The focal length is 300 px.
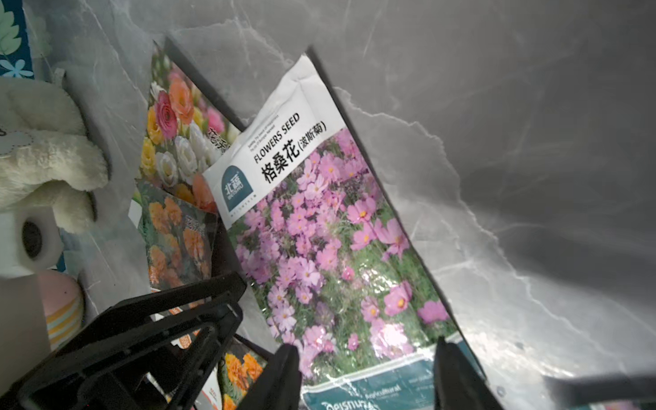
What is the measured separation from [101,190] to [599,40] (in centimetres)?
44.3

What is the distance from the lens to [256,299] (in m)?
0.219

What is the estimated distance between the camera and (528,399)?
0.119 metres

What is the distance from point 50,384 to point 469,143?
199 millimetres

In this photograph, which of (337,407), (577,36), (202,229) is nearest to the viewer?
(577,36)

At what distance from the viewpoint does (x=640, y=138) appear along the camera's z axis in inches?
3.33

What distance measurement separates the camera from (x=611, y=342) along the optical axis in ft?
0.324

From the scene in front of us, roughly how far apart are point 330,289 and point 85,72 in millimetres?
351

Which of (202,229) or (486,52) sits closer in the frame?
(486,52)

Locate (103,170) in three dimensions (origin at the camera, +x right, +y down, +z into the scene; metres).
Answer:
(-0.233, -0.035, 0.334)

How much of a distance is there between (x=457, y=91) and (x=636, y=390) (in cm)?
11.7

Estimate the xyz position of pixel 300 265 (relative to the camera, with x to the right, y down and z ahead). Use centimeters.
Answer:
(-1.6, 3.4, 18.5)

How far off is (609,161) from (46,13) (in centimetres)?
55.4

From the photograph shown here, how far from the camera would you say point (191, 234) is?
242 mm

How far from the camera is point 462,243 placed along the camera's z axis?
0.124m

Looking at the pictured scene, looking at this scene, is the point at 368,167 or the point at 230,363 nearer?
the point at 368,167

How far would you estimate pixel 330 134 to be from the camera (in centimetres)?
15.5

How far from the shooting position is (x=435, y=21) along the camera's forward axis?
0.378 feet

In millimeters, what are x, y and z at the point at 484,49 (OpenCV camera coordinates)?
(59, -55, 106)

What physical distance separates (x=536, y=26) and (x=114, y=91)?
34.6 centimetres

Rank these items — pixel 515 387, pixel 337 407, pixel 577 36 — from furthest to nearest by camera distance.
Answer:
pixel 337 407 → pixel 515 387 → pixel 577 36

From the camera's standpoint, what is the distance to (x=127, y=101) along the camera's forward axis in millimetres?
290

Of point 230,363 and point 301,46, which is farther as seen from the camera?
point 230,363
